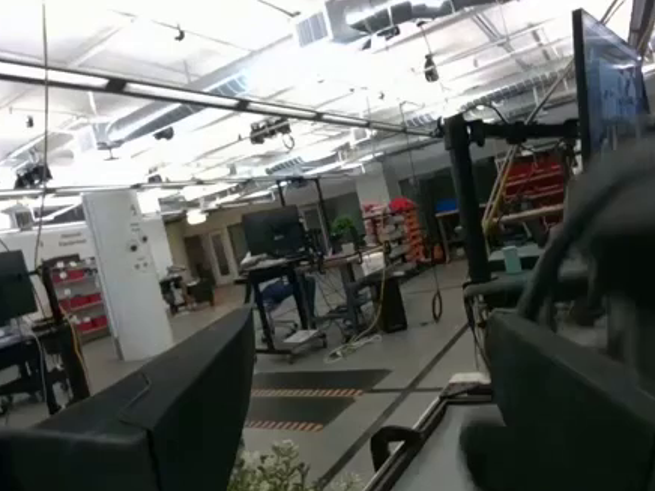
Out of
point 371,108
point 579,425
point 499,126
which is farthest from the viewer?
point 371,108

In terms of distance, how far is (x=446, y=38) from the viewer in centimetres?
459.8

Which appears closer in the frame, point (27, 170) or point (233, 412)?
point (233, 412)

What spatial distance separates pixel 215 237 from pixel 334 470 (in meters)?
3.22

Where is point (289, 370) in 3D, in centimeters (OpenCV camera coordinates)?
(-26.9, 87.2, 340.5)

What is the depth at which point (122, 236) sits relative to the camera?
4.19 m

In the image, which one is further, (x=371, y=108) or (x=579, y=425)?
(x=371, y=108)

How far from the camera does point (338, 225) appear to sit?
15.559 ft

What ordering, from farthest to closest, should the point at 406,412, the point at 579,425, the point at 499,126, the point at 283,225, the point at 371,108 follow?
the point at 371,108 → the point at 283,225 → the point at 406,412 → the point at 499,126 → the point at 579,425

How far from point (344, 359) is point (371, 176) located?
2.06 m

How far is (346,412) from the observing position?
99.24 inches

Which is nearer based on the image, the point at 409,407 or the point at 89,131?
the point at 409,407

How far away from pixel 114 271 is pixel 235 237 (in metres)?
1.19

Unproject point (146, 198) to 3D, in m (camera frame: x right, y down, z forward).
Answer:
(-1.778, -0.457, 4.762)

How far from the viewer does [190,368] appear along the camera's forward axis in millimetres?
75

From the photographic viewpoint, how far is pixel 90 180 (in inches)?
181.93

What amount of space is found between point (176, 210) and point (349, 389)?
2.86 metres

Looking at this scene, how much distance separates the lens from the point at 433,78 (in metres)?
4.70

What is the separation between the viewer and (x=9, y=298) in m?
3.17

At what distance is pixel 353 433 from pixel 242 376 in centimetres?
235.6

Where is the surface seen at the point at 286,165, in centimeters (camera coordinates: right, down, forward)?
(-41.8, -80.1, 490.4)

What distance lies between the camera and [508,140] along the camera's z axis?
1.39 metres

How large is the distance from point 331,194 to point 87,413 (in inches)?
185.97
